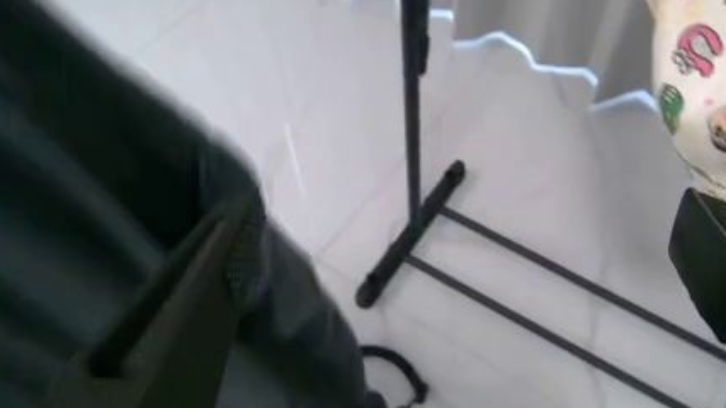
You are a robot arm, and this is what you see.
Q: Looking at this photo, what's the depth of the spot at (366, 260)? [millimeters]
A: approximately 1183 mm
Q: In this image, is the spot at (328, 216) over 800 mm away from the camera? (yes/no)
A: yes
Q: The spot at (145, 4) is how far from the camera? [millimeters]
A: approximately 1690 mm
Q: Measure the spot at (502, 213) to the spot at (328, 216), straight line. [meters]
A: approximately 0.390 m
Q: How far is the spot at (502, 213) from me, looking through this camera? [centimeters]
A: approximately 121.6 cm
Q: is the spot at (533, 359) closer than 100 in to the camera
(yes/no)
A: yes
